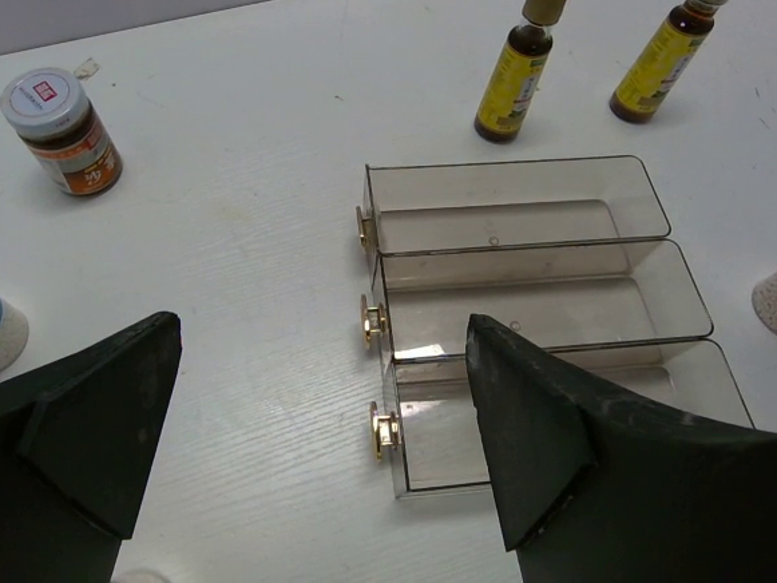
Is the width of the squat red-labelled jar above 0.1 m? No
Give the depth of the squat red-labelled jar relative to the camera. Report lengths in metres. Approx. 0.396 m
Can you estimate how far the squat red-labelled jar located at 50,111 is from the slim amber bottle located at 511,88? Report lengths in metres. Approx. 0.374 m
